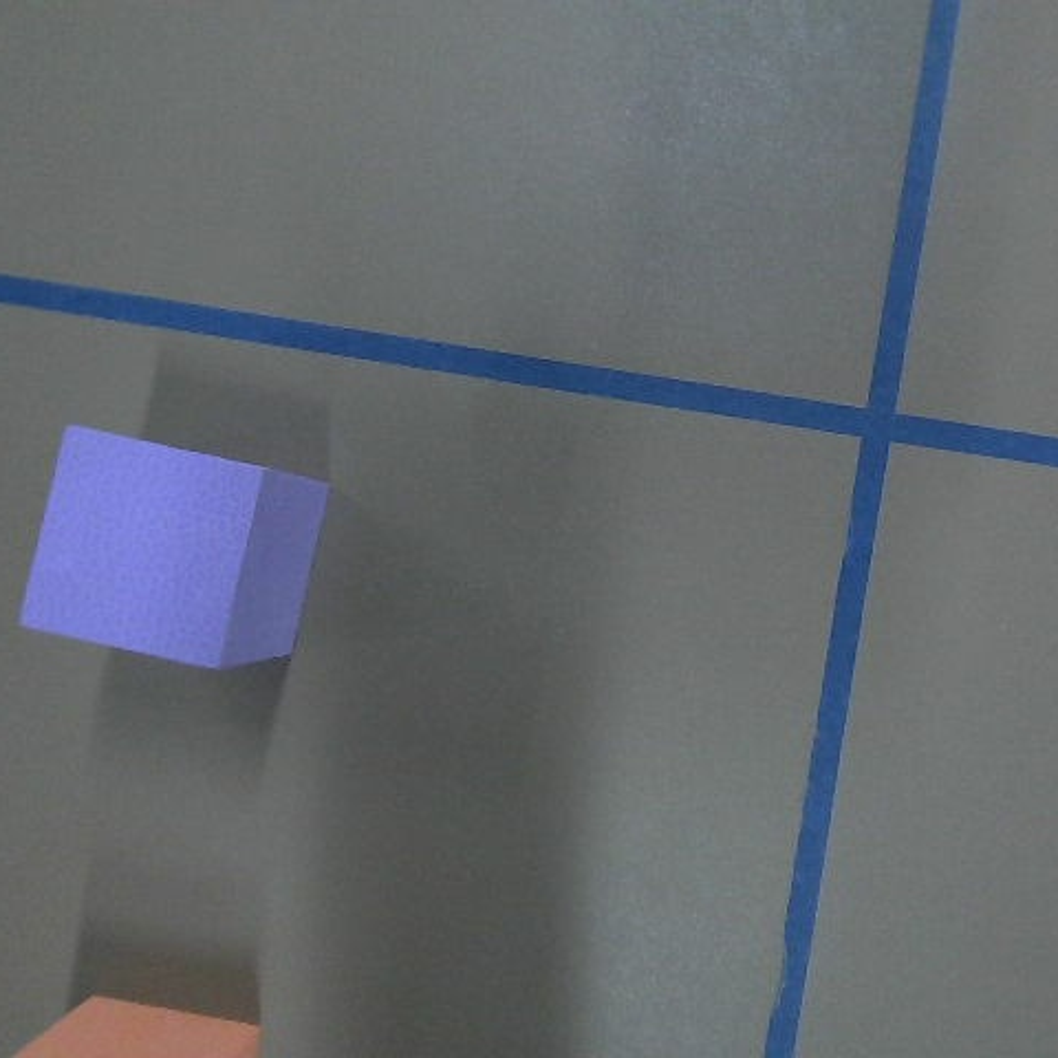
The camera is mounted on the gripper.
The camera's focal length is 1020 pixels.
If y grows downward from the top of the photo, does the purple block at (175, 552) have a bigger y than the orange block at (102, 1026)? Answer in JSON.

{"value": "no"}

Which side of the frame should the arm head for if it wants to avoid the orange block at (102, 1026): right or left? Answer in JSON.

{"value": "right"}

